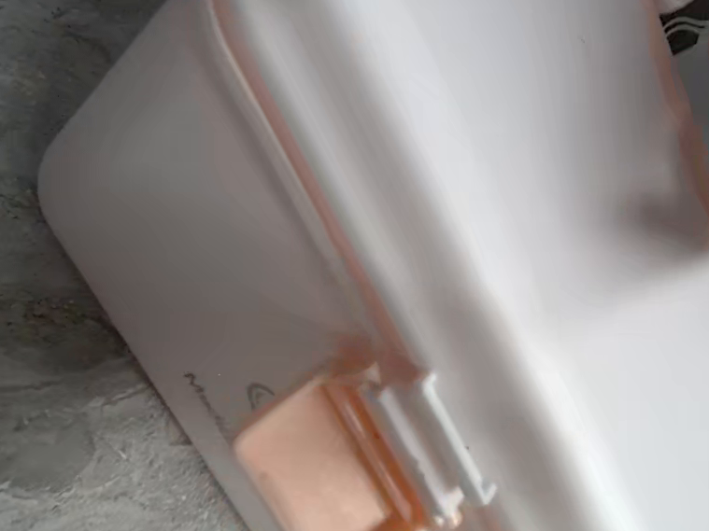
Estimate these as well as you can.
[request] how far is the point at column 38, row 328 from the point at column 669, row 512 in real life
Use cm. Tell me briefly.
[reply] That's roughly 19.2 centimeters.
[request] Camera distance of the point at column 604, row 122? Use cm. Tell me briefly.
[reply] Around 16.1 centimeters.
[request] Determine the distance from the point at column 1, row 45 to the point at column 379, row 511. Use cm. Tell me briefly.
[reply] Straight line: 18.9 centimeters.
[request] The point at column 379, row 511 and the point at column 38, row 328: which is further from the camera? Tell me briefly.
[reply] The point at column 38, row 328, I'd say.
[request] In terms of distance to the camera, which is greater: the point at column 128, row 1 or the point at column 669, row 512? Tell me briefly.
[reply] The point at column 128, row 1 lies farther out.
